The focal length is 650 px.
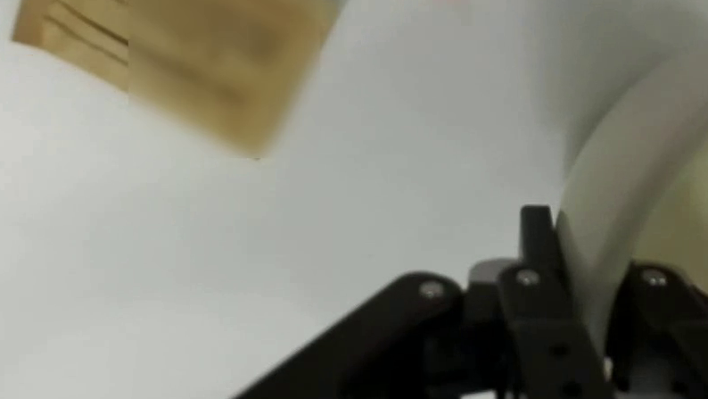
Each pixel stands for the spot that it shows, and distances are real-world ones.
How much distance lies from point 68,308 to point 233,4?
10.1cm

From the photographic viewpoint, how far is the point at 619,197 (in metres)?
0.118

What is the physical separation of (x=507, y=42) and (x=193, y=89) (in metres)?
0.082

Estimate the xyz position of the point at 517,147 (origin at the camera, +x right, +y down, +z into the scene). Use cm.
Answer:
(4.8, -1.5, 18.6)

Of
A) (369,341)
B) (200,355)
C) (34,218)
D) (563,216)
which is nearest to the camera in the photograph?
(369,341)

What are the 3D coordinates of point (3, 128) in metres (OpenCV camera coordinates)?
(-0.085, -0.018, 0.172)

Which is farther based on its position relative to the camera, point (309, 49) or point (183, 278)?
point (183, 278)

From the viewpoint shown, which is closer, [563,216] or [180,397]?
[563,216]

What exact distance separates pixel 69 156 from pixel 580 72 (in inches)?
5.40

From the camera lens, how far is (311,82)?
0.565 feet

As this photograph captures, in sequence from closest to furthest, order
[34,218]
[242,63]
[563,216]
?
[563,216]
[242,63]
[34,218]

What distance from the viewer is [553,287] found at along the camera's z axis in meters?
0.120

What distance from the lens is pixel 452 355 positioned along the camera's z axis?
11.9 centimetres

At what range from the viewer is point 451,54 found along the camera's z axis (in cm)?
17.2

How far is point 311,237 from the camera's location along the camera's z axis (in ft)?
0.638

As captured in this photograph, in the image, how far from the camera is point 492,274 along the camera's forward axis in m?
0.138

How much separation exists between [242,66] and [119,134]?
0.123ft

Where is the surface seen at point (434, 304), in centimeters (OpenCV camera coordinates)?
(1.4, 1.9, 11.6)

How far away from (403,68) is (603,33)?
5.6cm

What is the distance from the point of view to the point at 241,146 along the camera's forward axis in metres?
0.176

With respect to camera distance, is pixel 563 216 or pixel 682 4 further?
pixel 682 4

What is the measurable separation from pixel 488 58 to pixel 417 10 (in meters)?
0.024

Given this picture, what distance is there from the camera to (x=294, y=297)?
0.204 meters
